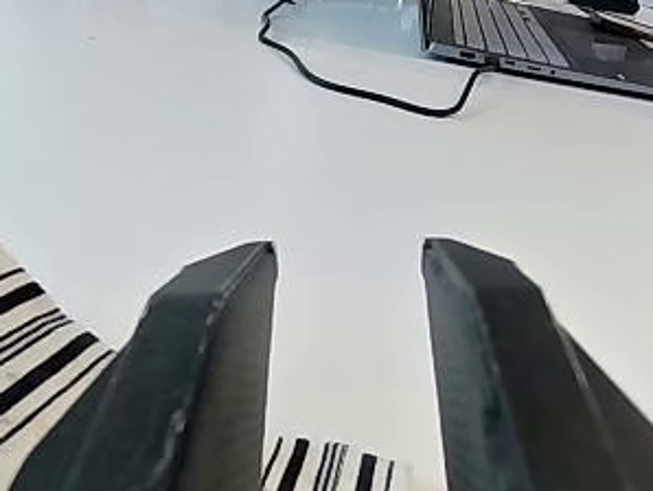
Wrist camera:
Input: Can you tell how far the spot at pixel <167, 88> is from the camera? Answer in cm.
Output: 37.9 cm.
Input: Is the camera closer to the spot at pixel <445, 97> than to the spot at pixel <73, 101>? True or false?
Output: False.
Input: Can you tell if the spot at pixel <511, 31> is more than 50 cm away from the camera? True or false?
Output: True.
Input: Roughly how far is the spot at pixel <511, 31> from the spot at pixel <419, 110> in the actual scene? Answer in cm.
Output: 30.7 cm.
